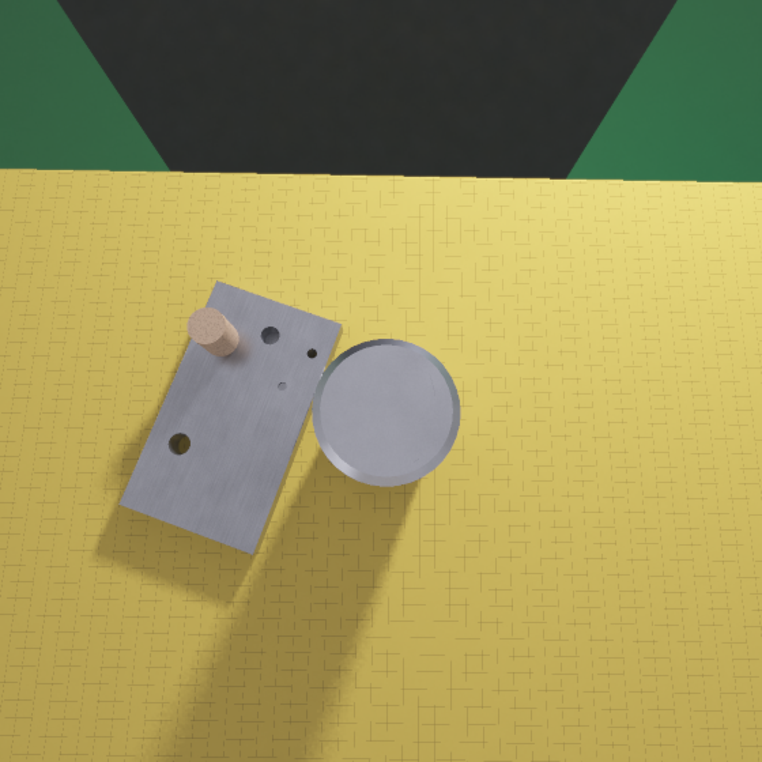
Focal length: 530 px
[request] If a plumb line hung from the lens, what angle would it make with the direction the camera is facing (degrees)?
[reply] 11
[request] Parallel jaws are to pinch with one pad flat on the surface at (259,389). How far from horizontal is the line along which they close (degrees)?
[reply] 90
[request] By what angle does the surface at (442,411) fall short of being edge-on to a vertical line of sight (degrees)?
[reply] 90
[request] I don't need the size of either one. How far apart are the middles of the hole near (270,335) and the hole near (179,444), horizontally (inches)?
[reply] 3.5
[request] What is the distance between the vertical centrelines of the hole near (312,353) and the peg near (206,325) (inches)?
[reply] 2.3
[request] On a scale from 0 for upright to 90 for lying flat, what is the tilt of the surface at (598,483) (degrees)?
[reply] 90
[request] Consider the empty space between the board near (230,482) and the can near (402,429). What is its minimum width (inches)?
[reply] 0.6
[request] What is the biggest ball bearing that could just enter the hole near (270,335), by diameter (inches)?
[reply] 0.5
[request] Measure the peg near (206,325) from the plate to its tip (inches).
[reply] 1.2
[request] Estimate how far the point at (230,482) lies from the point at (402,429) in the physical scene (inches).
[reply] 5.8
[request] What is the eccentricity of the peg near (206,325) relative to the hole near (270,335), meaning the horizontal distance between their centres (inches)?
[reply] 1.2
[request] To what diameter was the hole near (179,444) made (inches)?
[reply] 0.5
